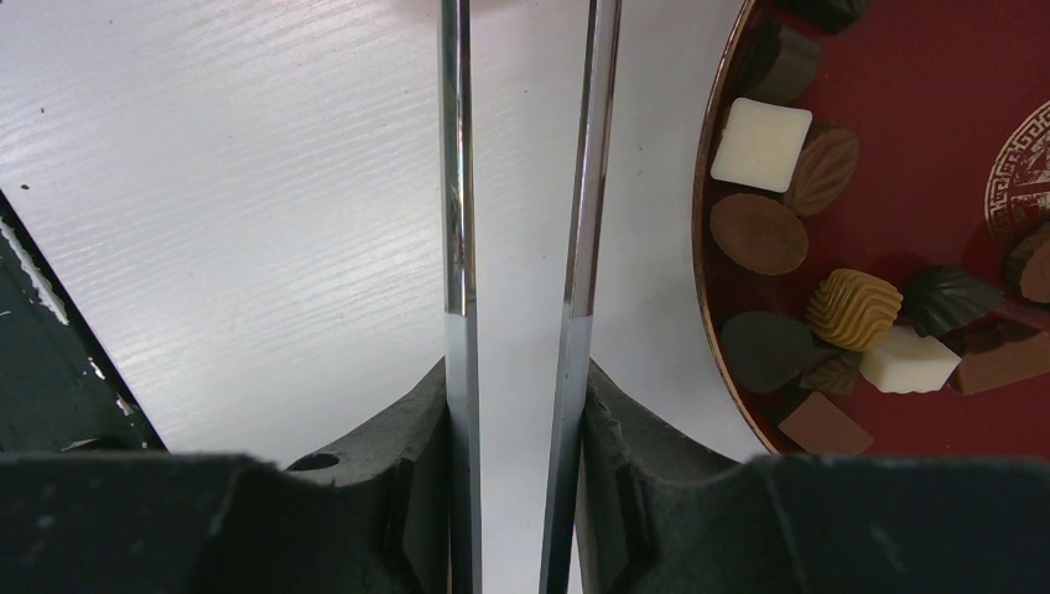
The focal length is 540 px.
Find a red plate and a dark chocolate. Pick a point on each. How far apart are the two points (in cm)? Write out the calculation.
Red plate: pixel (931, 81), depth ≈ 18.6 cm
Dark chocolate: pixel (950, 297), depth ≈ 18.9 cm
Offset across the image ≈ 7.6 cm
Depth offset = 18.9 − 18.6 = 0.3 cm
Distance = √(offset across the image² + depth offset²) = √(7.6² + 0.3²) = 7.6 cm
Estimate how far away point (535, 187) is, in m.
0.203
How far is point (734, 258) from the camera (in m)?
0.190
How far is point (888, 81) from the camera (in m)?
0.186
